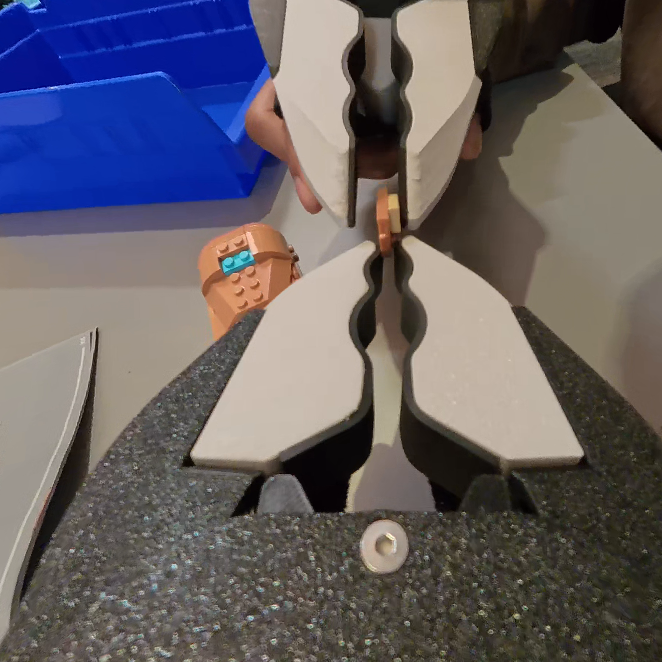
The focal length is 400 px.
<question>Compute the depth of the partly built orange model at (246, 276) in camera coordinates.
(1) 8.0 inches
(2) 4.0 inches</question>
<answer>1</answer>
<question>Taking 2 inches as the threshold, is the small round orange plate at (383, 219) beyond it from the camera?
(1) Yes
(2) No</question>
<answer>1</answer>
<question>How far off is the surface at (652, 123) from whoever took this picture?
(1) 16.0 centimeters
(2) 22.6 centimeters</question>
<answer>2</answer>
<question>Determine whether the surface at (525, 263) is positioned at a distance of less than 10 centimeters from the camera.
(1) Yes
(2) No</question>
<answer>2</answer>
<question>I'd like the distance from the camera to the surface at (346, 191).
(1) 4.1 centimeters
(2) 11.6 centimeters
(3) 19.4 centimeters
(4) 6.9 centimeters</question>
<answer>2</answer>
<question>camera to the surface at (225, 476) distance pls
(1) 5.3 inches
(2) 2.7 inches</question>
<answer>2</answer>
